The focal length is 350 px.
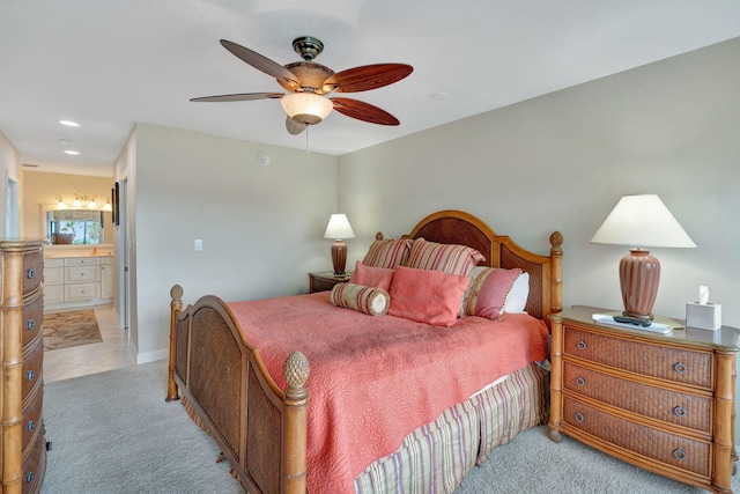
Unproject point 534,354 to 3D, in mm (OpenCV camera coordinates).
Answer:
(1136, 741, 2402)

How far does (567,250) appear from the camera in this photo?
2.61 meters

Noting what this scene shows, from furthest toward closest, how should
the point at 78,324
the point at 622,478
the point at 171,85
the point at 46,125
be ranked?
the point at 78,324
the point at 46,125
the point at 171,85
the point at 622,478

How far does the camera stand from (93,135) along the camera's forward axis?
151 inches

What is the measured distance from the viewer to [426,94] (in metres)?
2.67

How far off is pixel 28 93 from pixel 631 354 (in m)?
4.47

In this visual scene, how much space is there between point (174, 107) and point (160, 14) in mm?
1407

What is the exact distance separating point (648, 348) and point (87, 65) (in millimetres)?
3716

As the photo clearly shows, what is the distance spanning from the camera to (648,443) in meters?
1.86

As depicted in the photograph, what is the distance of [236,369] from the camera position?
1.74 meters

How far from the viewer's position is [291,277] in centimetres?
450

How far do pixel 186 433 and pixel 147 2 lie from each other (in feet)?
8.13

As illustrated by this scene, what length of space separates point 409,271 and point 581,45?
1738 mm

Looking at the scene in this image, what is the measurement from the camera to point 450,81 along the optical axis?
8.02 ft

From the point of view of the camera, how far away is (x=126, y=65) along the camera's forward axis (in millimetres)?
2209

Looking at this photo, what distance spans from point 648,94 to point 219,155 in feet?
12.5

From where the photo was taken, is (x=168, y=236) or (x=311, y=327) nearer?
(x=311, y=327)

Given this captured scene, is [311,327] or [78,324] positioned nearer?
[311,327]

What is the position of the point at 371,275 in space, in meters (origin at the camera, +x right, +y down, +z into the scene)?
(0.01, 0.24, 2.90)

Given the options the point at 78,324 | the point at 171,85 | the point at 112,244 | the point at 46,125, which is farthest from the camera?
the point at 112,244

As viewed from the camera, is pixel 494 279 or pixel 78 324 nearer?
pixel 494 279

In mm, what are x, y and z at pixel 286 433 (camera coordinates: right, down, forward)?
(-290, 644, 1206)

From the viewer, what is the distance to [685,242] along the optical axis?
1.84 meters
